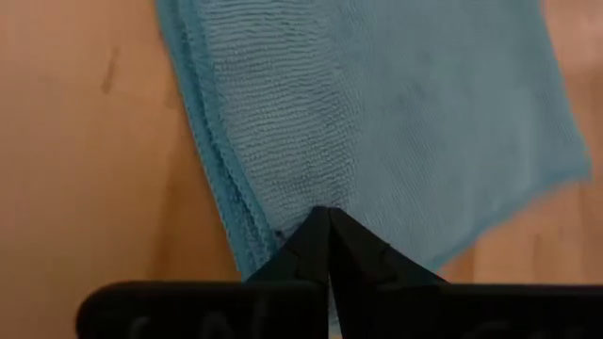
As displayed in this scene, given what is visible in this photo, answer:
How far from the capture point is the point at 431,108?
4.70 inches

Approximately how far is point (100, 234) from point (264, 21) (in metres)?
0.076

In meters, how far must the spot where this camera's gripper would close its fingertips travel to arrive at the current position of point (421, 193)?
0.037

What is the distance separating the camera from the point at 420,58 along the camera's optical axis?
118 millimetres

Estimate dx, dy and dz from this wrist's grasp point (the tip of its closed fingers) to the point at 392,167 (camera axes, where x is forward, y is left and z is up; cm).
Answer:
(0.4, -2.3, 2.1)

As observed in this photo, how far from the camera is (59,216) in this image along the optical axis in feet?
0.222

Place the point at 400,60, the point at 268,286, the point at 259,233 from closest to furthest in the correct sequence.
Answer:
the point at 268,286
the point at 259,233
the point at 400,60

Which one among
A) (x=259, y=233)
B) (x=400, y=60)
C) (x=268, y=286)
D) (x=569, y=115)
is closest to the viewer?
(x=268, y=286)

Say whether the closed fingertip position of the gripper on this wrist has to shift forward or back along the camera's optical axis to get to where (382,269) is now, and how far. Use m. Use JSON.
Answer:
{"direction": "back", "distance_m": 0.046}

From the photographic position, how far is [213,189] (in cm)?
8.4

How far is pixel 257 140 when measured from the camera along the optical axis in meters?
0.094

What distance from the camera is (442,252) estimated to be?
4.63 inches

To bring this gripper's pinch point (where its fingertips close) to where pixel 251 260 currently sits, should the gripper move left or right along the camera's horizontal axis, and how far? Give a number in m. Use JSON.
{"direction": "left", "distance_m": 0.025}

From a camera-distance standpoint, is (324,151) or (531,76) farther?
(531,76)

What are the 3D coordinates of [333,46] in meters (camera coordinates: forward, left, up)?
(0.105, -0.010, 0.044)

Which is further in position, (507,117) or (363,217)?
(507,117)

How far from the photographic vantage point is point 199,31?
0.085m

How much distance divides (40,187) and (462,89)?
140 mm

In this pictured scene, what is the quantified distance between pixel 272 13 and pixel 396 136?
0.061 metres

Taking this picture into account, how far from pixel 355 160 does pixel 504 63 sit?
84mm

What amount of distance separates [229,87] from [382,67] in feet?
0.189

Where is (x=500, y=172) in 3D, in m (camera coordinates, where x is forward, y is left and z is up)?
(0.129, -0.084, 0.000)

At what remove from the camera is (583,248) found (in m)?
0.147

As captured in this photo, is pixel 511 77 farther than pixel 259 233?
Yes

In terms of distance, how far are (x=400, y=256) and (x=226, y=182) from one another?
0.050 meters

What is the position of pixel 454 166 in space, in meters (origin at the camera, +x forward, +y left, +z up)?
(0.122, -0.060, 0.003)

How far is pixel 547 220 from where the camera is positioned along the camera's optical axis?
0.454 ft
